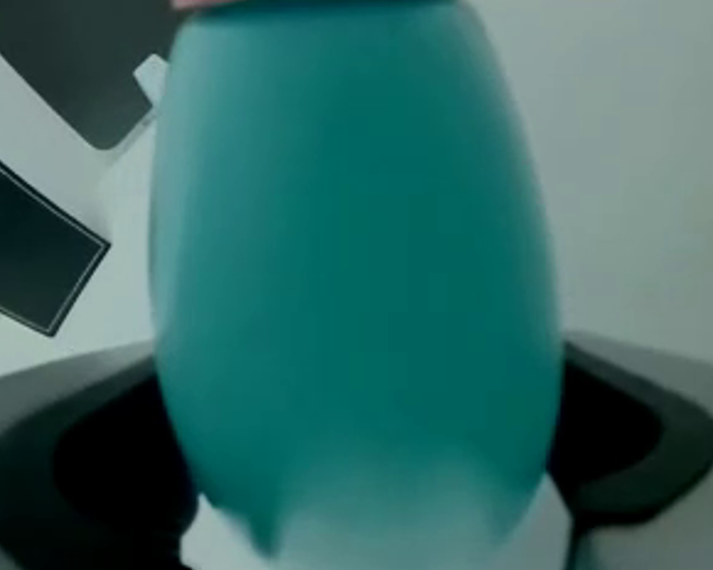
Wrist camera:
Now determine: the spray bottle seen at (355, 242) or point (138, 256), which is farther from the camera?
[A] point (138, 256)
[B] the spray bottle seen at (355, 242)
A
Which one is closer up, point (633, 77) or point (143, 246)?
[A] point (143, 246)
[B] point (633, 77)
B
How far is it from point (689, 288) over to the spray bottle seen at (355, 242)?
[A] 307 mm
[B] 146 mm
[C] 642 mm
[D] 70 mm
B
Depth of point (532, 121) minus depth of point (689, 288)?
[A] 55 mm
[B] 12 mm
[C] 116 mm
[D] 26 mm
A
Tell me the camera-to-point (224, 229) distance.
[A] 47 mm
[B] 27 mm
A
